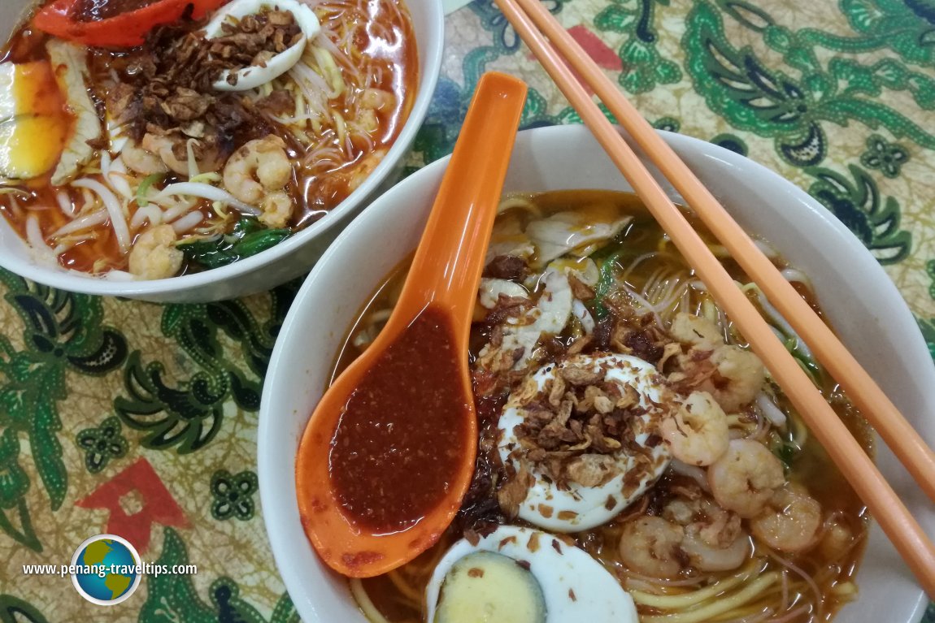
The distance separating the cooked prawn @ <709, 534> and the orange plastic spoon @ <400, 417> is roughly 8.1 cm.
In this image, the depth of the orange plastic spoon is roughly 21.4 cm.
The camera is separated from the hard-boiled egg half @ <624, 460> by 20.7 cm.
As far as I can tell, the spoon handle is 22.5 cm from the camera.
The range from the camera to the cooked prawn @ <709, 534> is 20.5 cm.
The surface at <257, 38> has a depth from the camera of 26.1 cm.
A string stretched from the spoon handle @ <467, 205> to the hard-boiled egg half @ <624, 460> would measure 7.8 cm.
